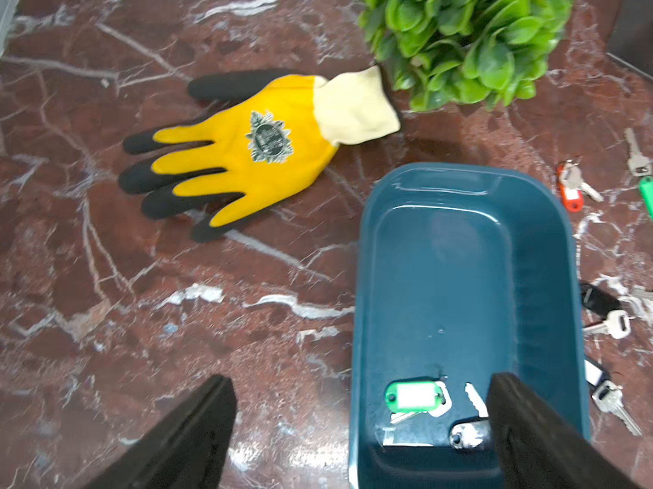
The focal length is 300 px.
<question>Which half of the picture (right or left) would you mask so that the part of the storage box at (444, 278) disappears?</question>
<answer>right</answer>
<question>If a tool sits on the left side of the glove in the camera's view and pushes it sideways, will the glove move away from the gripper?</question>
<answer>no</answer>
